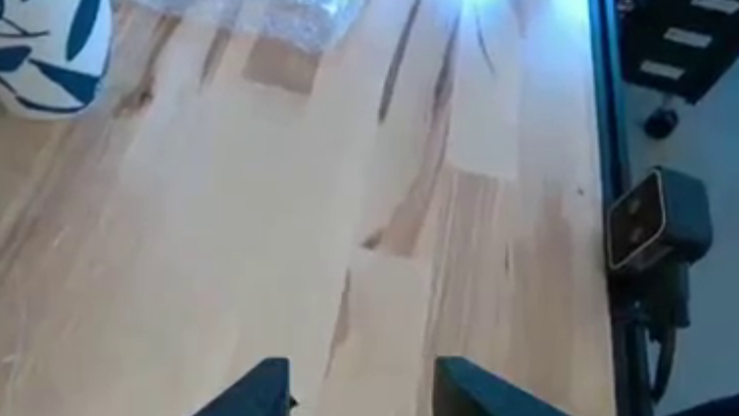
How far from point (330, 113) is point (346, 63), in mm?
approx. 49 mm

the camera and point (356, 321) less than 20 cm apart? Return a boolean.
false

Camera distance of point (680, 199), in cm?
approx. 34.7 cm

